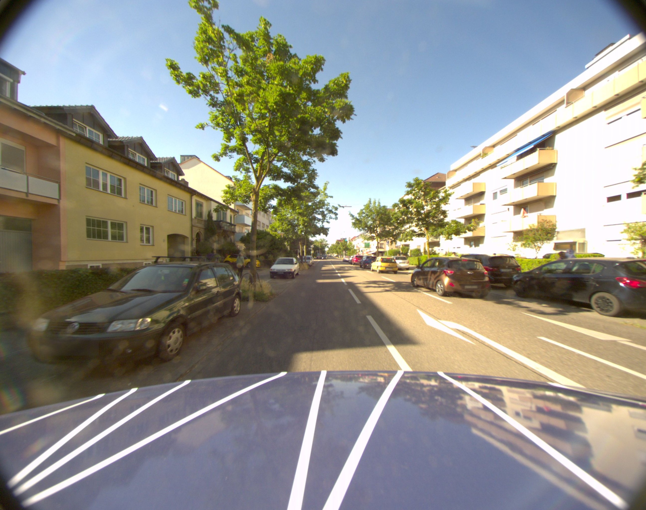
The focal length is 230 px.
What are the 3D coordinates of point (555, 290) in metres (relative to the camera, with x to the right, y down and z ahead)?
(7.16, 1.02, 7.03)

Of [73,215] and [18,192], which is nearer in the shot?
[18,192]

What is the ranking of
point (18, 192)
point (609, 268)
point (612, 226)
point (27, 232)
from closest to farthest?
1. point (609, 268)
2. point (18, 192)
3. point (27, 232)
4. point (612, 226)

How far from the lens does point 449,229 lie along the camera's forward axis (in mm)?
15135

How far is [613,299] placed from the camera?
18.2 feet

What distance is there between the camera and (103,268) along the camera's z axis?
13905 millimetres

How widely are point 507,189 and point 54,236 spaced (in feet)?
128

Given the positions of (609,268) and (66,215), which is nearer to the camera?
(609,268)

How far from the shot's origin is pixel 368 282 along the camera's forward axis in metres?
13.3

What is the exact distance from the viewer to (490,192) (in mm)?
26735

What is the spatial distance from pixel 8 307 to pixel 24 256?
11.0 metres

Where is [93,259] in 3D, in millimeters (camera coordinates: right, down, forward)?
(-13393, 134, 13177)

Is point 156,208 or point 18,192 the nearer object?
point 18,192

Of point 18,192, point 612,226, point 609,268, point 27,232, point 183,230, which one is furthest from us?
point 183,230

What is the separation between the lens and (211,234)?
25318mm

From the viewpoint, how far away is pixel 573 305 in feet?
21.1

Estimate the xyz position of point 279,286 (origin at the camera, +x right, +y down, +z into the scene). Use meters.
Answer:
(-2.43, 1.56, 12.24)

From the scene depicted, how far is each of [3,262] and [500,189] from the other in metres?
38.3

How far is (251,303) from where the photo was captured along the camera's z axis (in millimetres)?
7505

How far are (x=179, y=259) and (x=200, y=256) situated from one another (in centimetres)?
221

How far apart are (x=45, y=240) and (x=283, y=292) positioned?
41.7 ft

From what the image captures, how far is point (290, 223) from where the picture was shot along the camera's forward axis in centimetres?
2643

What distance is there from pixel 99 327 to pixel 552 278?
433 inches
